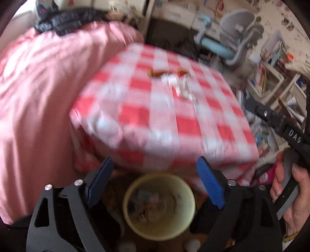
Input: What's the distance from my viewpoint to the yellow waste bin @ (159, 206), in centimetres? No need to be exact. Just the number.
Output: 44
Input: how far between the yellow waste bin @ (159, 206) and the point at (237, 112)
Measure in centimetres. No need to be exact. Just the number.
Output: 49
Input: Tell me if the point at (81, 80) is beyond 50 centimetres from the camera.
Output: No
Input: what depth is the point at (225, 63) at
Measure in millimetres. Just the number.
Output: 944
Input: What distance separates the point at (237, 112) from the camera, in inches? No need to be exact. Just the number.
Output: 13
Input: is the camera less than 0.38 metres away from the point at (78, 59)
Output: Yes
